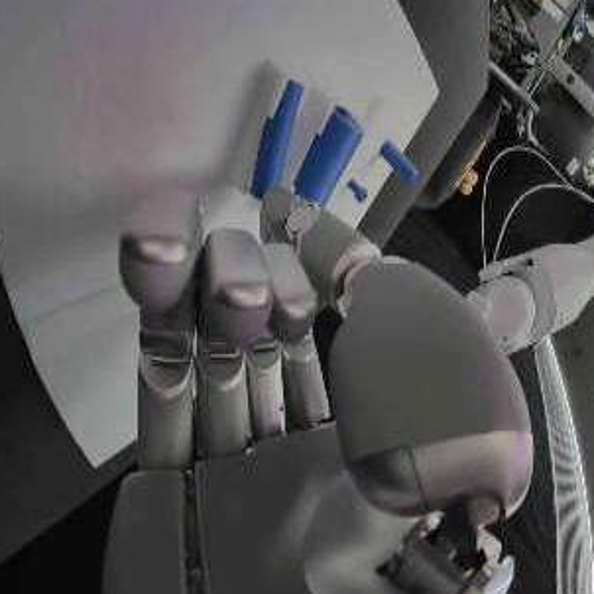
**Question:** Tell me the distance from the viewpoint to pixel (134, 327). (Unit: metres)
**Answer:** 0.161

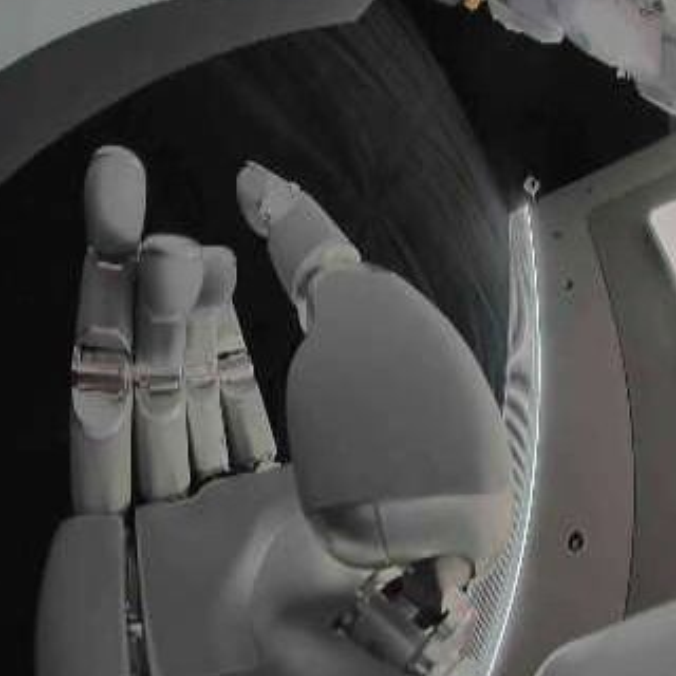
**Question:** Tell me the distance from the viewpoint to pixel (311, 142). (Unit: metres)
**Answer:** 0.902

